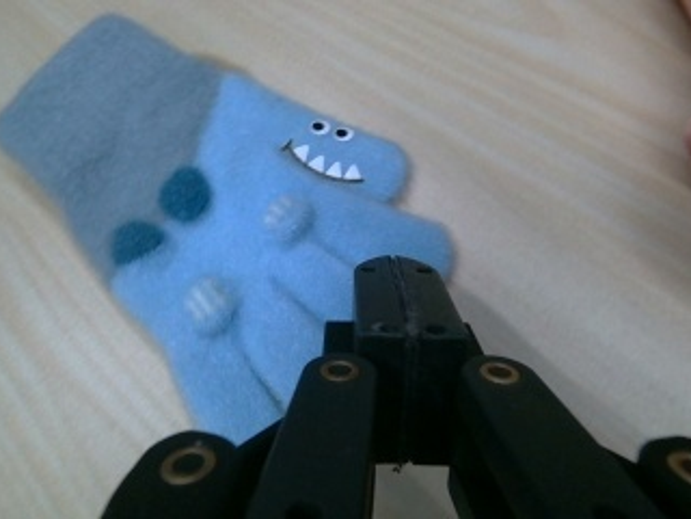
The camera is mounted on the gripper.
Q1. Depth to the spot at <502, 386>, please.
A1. 6.6 centimeters from the camera.

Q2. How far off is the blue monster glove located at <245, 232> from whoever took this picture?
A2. Approximately 12.7 centimeters.

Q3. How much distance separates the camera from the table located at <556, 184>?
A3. Around 12.5 centimeters.

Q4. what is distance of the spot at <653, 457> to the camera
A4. About 5.5 centimeters.

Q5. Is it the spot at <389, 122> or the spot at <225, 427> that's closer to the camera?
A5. The spot at <225, 427> is the nearer one.

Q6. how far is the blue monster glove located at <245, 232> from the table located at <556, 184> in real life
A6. Around 8.4 centimeters, point to point.

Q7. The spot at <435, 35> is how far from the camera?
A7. 14.7 centimeters or so.

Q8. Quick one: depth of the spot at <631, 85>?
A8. Close to 13.3 centimeters.

